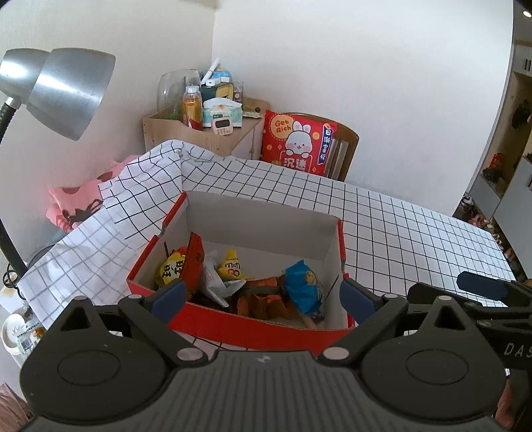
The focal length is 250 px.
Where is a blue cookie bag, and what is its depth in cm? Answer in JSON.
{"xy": [304, 289], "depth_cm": 35.1}
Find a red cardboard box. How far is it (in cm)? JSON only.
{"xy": [253, 327], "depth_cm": 26.4}
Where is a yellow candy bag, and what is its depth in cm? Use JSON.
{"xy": [233, 268], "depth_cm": 36.3}
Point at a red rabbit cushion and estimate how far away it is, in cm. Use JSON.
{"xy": [299, 146], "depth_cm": 113.9}
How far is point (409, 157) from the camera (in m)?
1.165
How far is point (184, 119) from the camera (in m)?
0.745
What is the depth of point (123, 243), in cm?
44.5
